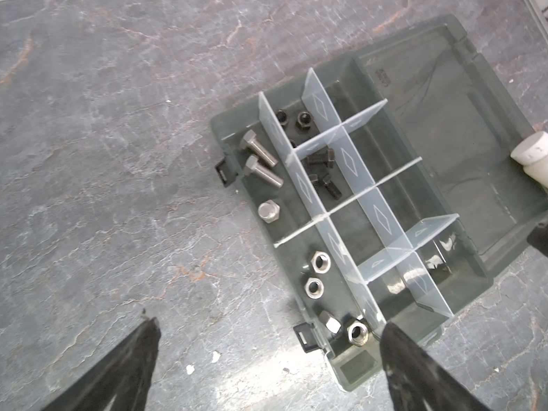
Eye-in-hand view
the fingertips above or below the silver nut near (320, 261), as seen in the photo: below
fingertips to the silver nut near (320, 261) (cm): 20.0
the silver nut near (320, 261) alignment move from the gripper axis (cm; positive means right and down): (6.5, 10.2)
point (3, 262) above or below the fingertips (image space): above
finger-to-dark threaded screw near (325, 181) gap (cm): 21.9
